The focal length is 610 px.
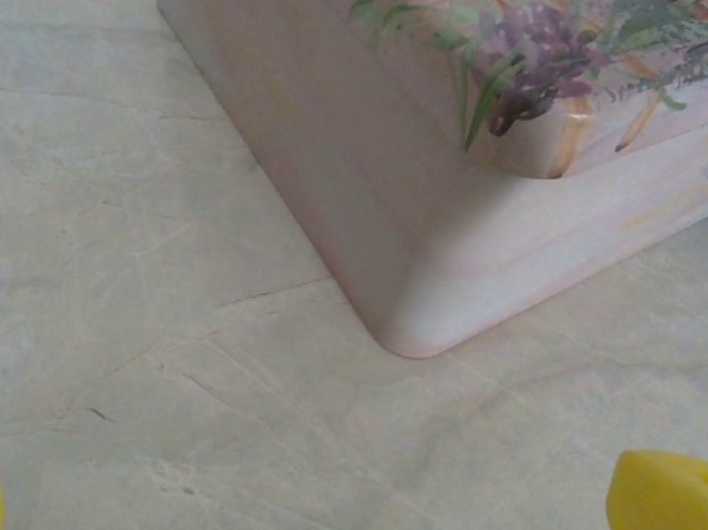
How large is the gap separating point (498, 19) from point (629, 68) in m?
0.021

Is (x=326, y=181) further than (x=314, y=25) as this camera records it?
Yes

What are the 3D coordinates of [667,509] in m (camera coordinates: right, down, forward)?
(0.042, 0.033, 0.085)

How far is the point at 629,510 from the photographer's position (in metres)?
0.094

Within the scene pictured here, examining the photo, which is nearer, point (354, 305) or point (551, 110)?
point (551, 110)

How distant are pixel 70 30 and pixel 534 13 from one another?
0.571 ft

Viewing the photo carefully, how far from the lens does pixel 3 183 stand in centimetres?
16.5

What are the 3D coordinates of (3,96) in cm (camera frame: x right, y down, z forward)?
(-11.2, -5.4, 18.3)

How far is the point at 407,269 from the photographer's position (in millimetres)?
130

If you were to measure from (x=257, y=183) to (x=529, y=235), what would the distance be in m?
0.089

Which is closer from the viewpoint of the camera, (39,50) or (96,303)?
(96,303)

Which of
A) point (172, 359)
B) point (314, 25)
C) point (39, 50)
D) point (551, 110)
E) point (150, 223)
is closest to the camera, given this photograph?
point (551, 110)

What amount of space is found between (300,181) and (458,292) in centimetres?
5.4

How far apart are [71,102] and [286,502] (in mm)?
140

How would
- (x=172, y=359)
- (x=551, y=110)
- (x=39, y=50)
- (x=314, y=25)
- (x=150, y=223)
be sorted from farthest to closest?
(x=39, y=50) → (x=150, y=223) → (x=172, y=359) → (x=314, y=25) → (x=551, y=110)

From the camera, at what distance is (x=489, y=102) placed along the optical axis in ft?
0.296

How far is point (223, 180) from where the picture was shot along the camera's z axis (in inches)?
7.05

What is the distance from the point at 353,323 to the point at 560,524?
2.60 inches

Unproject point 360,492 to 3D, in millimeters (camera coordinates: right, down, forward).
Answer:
(1, 51, 136)

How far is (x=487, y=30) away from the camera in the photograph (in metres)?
0.093

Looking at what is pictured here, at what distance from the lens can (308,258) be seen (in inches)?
6.63

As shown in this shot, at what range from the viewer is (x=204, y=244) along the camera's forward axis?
0.542 ft

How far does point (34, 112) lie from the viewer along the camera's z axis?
7.17 inches
